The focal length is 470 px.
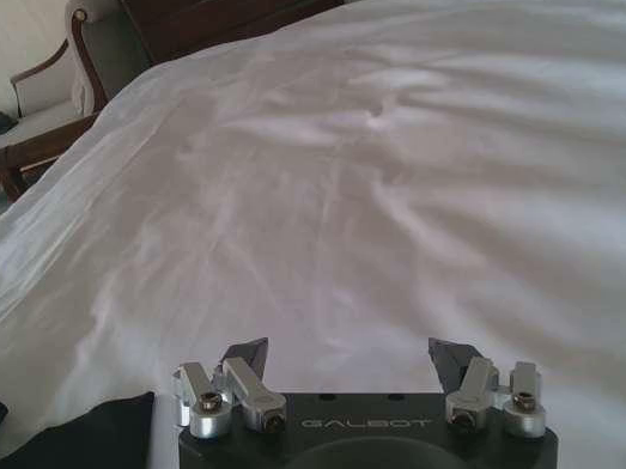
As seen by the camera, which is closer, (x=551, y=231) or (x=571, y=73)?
(x=551, y=231)

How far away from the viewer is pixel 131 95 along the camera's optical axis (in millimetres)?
1141

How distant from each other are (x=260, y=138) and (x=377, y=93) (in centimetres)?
15.8

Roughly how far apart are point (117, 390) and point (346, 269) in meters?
0.179

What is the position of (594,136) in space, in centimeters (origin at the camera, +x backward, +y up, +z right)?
(-34.7, 7.4, 21.2)

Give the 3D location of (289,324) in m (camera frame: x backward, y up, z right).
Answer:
(-0.313, -0.061, -0.016)

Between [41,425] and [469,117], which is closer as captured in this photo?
[41,425]

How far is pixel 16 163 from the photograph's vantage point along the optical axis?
144.4 cm

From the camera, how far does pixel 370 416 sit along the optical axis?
131 millimetres

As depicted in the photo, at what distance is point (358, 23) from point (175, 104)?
0.385m

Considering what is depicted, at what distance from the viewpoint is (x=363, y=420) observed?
13.0 centimetres

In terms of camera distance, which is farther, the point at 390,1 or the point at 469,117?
the point at 390,1

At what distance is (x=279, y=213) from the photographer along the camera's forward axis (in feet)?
1.408

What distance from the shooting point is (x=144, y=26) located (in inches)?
101.73

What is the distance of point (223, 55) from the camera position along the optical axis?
1138 millimetres

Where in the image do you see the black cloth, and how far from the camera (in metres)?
[58,457], 0.290 metres

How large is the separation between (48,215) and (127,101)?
1.803ft

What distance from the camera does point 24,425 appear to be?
32.2 cm
